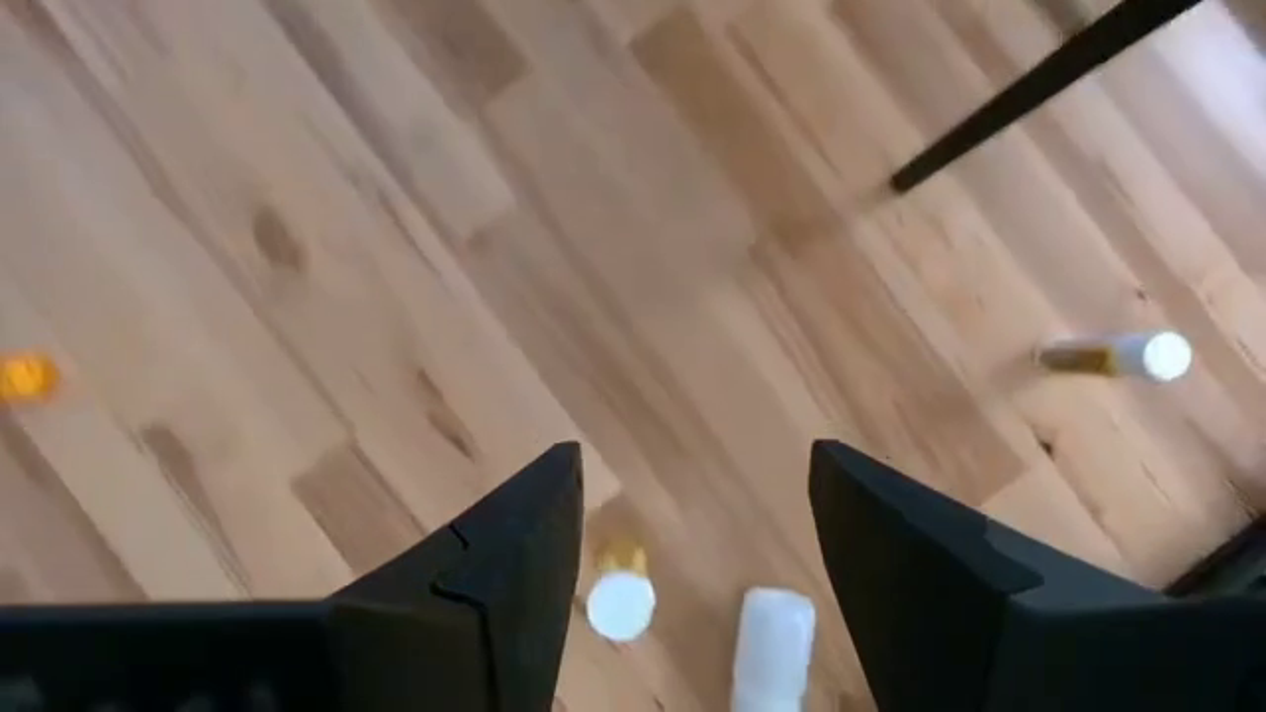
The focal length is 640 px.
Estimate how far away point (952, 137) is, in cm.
26.4
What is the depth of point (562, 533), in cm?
8.6
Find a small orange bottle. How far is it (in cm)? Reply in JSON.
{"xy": [28, 368], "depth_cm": 31.0}
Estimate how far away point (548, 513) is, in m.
0.079
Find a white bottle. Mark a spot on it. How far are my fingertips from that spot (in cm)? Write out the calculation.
Where the fingertips would meet: pixel (708, 464), depth: about 10.9 cm
White bottle: pixel (776, 622), depth: about 29.2 cm
Forward = object depth - fingertip depth = 29.2 - 10.9 = 18.3 cm
Right of the fingertips: about 4.9 cm
Down from the fingertips: about 10.3 cm
Total distance = sqrt(forward^2 + right^2 + down^2) = sqrt(18.3^2 + 4.9^2 + 10.3^2) = 21.6 cm
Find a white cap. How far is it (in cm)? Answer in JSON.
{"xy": [622, 596], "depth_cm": 24.8}
